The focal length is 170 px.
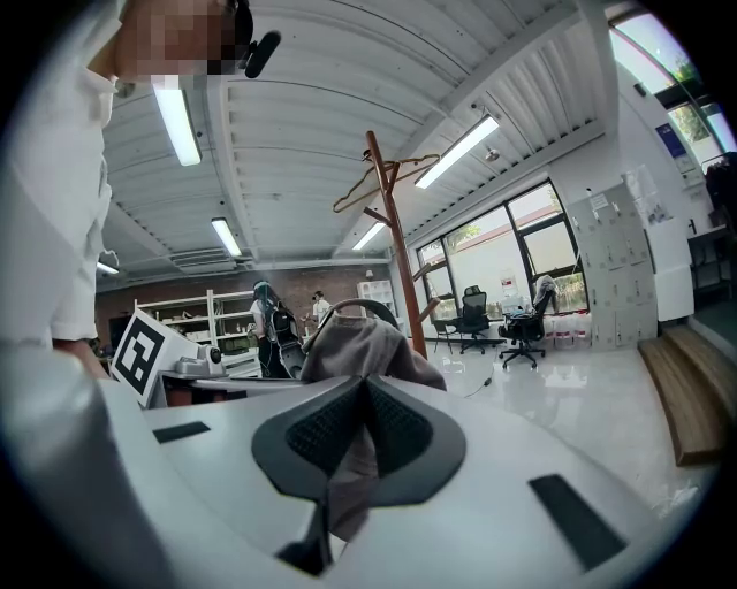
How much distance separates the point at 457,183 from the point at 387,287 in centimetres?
321.3

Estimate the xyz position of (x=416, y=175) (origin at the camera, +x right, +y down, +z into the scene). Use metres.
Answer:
(0.664, -1.735, 2.258)

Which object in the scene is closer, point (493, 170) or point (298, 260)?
point (493, 170)

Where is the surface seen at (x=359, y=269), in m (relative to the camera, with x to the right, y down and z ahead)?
(-0.328, -0.648, 4.940)

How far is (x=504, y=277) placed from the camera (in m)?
2.45

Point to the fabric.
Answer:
(361,343)

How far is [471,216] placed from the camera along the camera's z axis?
3162 millimetres

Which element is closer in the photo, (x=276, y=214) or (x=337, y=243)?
(x=276, y=214)

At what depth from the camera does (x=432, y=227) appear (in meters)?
3.78

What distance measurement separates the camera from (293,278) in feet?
13.43

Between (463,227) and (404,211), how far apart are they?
1.41 metres

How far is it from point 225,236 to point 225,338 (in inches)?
80.49

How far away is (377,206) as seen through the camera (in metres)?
2.89

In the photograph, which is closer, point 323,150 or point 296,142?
point 296,142

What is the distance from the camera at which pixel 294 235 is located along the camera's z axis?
134.28 inches

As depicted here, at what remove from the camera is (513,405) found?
1.14 meters

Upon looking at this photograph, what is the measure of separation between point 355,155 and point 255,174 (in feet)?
4.11

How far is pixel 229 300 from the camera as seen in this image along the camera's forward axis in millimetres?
3324
